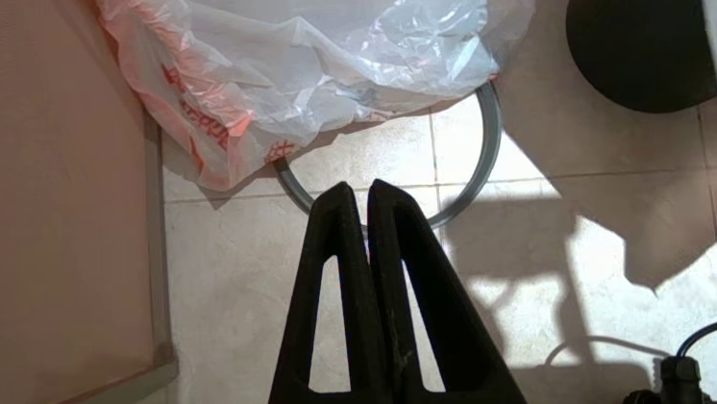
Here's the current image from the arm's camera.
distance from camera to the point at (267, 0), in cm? 52.3 cm
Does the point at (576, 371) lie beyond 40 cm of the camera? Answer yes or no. Yes
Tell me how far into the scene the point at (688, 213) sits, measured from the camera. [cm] 72.7 cm
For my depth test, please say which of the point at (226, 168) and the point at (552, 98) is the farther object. The point at (552, 98)
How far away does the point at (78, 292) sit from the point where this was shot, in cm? 41.9 cm
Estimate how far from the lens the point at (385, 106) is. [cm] 67.1 cm
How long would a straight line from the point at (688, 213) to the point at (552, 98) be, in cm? 19.6 cm
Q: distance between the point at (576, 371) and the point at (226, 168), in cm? 43.1 cm
